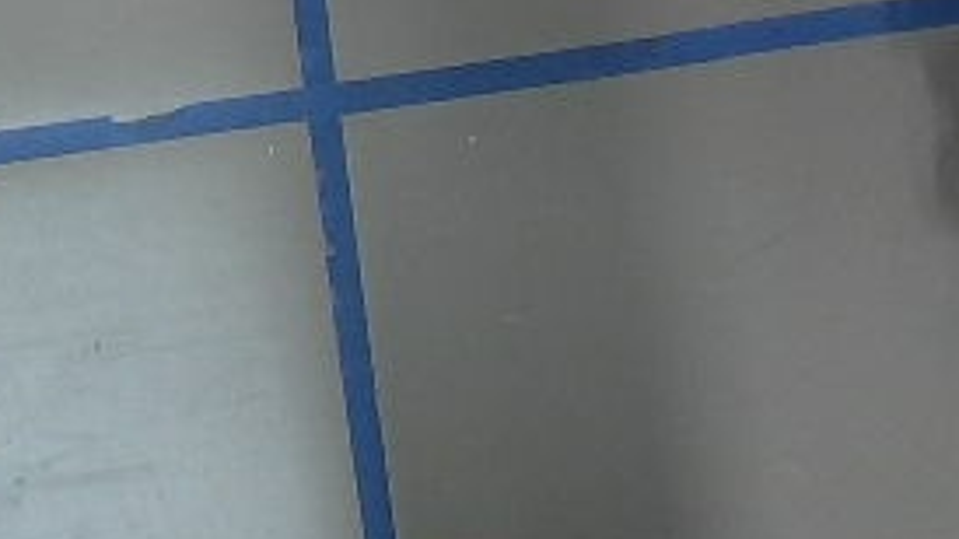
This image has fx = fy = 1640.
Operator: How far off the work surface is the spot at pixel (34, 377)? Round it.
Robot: 0 inches
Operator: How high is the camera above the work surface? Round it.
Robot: 19 inches
